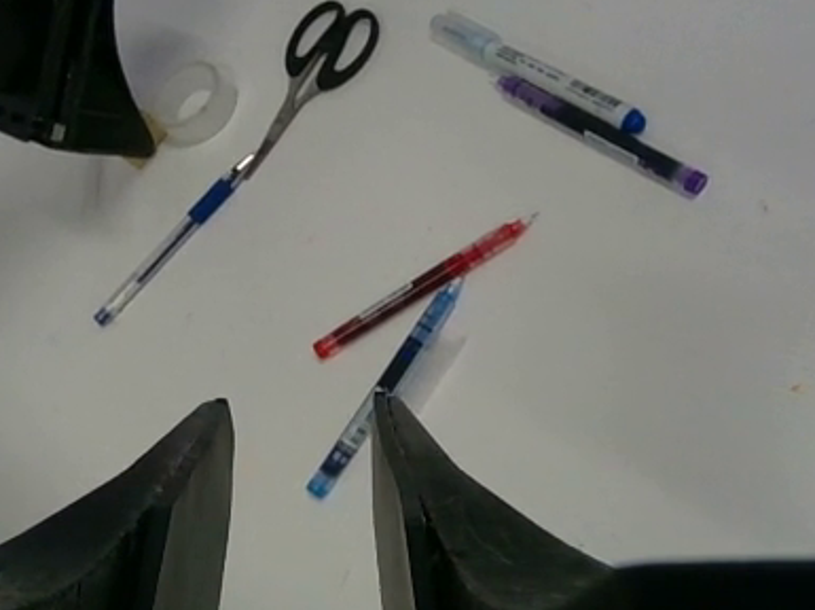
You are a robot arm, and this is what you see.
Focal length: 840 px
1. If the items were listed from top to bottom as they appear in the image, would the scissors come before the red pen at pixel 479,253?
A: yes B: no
A
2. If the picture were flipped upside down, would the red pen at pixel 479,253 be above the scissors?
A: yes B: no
A
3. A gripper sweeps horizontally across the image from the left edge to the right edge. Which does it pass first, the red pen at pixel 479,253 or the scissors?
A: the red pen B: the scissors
B
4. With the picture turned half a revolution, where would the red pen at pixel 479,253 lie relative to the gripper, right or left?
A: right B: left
B
